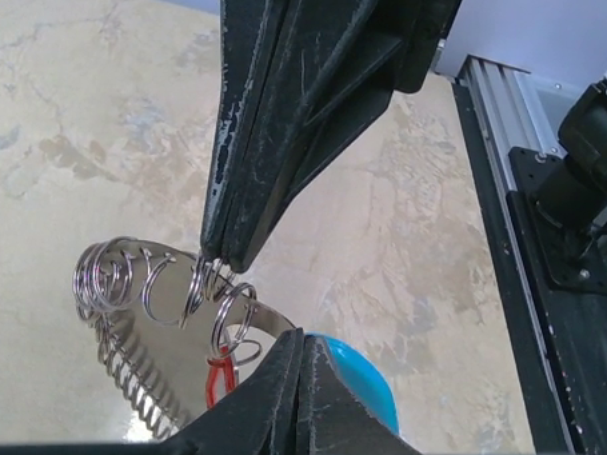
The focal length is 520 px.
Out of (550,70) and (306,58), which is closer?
(306,58)

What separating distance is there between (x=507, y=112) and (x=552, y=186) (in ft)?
0.60

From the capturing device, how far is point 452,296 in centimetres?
44.7

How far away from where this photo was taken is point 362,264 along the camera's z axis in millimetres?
446

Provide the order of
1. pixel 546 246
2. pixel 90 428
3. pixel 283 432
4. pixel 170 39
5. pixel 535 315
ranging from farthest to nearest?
pixel 170 39 > pixel 546 246 > pixel 535 315 > pixel 90 428 > pixel 283 432

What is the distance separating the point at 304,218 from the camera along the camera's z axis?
46.7 cm

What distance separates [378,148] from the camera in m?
0.56

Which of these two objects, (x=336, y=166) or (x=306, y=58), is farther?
(x=336, y=166)

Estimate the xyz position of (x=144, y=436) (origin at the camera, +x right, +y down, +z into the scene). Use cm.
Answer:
(-9.7, 12.8, 31.5)

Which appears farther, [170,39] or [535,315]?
[170,39]

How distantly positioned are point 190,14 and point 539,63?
484mm

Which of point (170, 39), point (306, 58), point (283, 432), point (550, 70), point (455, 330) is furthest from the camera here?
point (550, 70)

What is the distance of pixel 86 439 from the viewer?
0.31 meters

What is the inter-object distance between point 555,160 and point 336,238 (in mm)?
315

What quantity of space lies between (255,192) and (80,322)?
0.28 m

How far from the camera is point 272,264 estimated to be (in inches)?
16.68

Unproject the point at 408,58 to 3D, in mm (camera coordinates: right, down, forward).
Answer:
(32, -52, 160)

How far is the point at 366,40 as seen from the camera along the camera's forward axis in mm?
147

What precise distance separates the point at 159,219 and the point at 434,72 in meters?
0.49

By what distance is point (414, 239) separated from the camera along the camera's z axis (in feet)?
1.58

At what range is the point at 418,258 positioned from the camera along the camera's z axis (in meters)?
0.47

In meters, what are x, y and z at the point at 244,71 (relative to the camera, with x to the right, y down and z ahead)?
(-0.013, -0.035, 0.120)

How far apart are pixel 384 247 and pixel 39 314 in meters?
0.28
